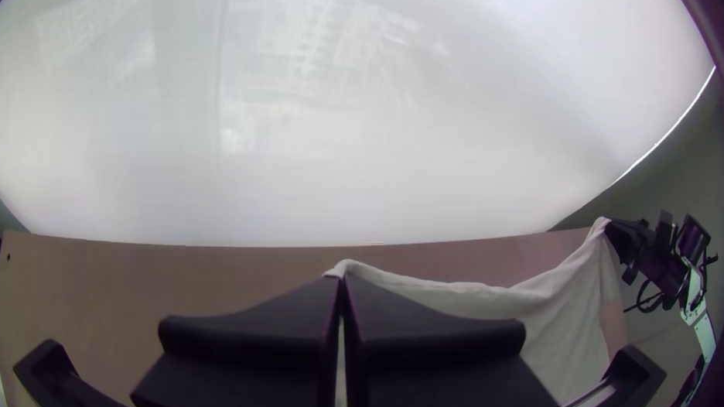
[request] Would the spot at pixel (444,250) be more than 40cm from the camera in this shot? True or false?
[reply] false
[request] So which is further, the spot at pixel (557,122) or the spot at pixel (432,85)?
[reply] spot at pixel (557,122)
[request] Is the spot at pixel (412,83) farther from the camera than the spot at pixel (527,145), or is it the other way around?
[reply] spot at pixel (527,145)
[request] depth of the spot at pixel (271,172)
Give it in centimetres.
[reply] 34.2
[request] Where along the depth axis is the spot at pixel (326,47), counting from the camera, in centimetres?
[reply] 25.2
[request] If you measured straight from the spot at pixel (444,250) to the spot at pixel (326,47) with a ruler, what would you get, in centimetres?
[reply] 24.7
